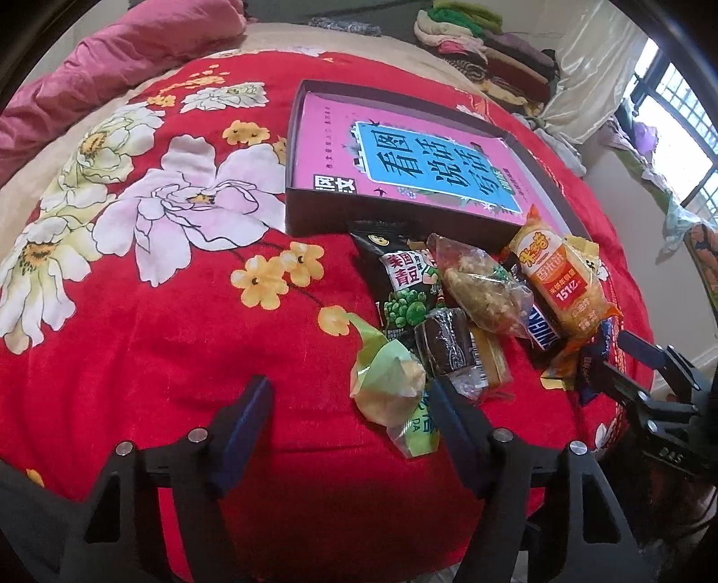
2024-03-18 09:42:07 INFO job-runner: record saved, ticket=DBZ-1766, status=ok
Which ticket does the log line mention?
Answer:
DBZ-1766
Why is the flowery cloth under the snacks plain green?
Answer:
It isn't green; the flowery cloth is red.
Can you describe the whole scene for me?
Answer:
A bed or similar soft surface is covered with a red floral cloth, with a shallow dark box holding a pink and blue printed item and a pile of wrapped snacks in front of it. Black gripper fingers reach in from the bottom and right edges. Behind are a pink bundle of fabric, a stack of folded textiles and a bright window with bars.
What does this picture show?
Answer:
It shows black grippers near a pile of wrapped snacks and a dark box with a pink printed item inside, all on a red floral cloth.
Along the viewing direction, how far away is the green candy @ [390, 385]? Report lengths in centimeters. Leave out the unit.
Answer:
10.2
